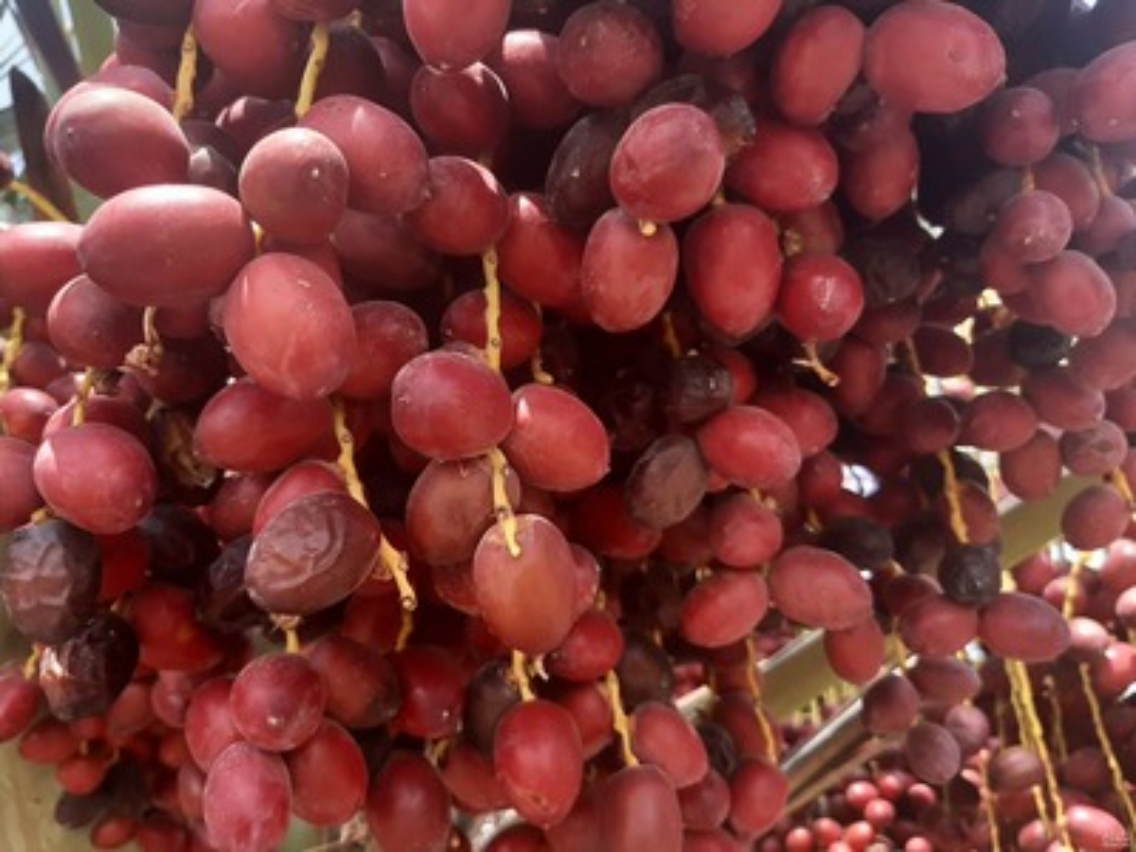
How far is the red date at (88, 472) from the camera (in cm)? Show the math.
Edges: (33, 477), (157, 477)
Real size ~ 3.5 cm
Size in the image = 157 - 33 = 124 px
Focal length ~ 850 px
Distance = focal length * real size / size in the image = 850 * 3.5 / 124 = 24.0 cm
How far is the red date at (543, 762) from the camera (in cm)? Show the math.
Edges: (539, 698), (539, 827)
Real size ~ 4.3 cm
Size in the image = 827 - 698 = 129 px
Distance = focal length * real size / size in the image = 850 * 4.3 / 129 = 28.3 cm
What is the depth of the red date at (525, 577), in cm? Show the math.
Edges: (528, 513), (529, 657)
Real size ~ 4.0 cm
Size in the image = sqrt((529 - 528)**2 + (657 - 513)**2) = 144 px
Distance = focal length * real size / size in the image = 850 * 4.0 / 144 = 23.6 cm
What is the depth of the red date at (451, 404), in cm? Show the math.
Edges: (390, 406), (513, 406)
Real size ~ 3.3 cm
Size in the image = 513 - 390 = 123 px
Distance = focal length * real size / size in the image = 850 * 3.3 / 123 = 22.8 cm
